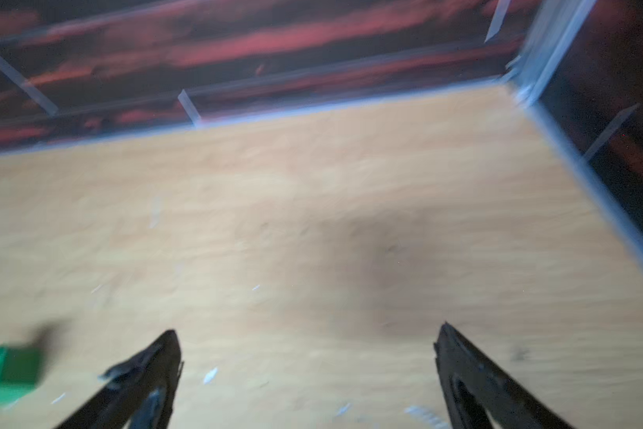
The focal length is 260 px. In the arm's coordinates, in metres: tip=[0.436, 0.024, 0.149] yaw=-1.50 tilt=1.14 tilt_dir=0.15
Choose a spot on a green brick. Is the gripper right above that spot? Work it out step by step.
Green brick: pixel (0, 374)
Spot straight below the gripper: (332, 380)
Offset right in the image ≈ -0.273 m
Offset up in the image ≈ 0.003 m
Image right, in the arm's axes = (cos(yaw), sin(yaw)) = (cos(-1.50), sin(-1.50)) = (0.071, -0.997)
Image up, in the arm's axes = (-sin(yaw), cos(yaw)) = (0.997, 0.071)
Move = offset right × image right + offset up × image up = -0.273 × (0.071, -0.997) + 0.003 × (0.997, 0.071) = (-0.016, 0.272) m
Goal = tip + move = (0.436, 0.024) + (-0.016, 0.272) = (0.420, 0.296) m
Length of the move = √((-0.016)² + 0.272²) = 0.272 m
Lined up (within 0.02 m)? 0.272 ≥ 0.02, so no
